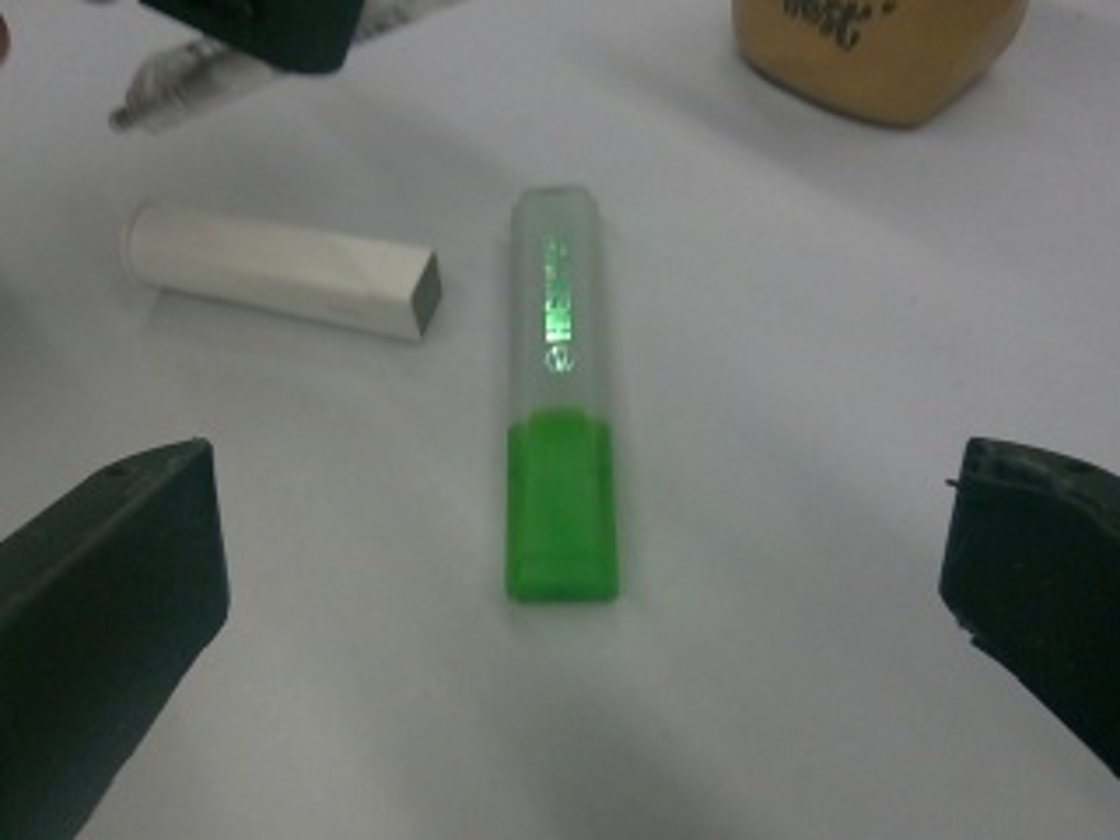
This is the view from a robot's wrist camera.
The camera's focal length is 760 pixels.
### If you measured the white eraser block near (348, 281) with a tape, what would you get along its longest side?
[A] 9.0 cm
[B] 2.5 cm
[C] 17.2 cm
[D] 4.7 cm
A

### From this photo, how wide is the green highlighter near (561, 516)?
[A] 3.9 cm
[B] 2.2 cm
B

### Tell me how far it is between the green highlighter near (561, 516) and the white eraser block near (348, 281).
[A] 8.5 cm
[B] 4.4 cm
A

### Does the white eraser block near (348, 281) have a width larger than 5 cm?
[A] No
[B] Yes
A

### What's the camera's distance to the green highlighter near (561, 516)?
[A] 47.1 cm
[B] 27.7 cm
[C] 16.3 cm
C

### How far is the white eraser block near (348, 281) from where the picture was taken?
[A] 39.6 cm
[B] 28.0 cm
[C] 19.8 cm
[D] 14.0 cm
C

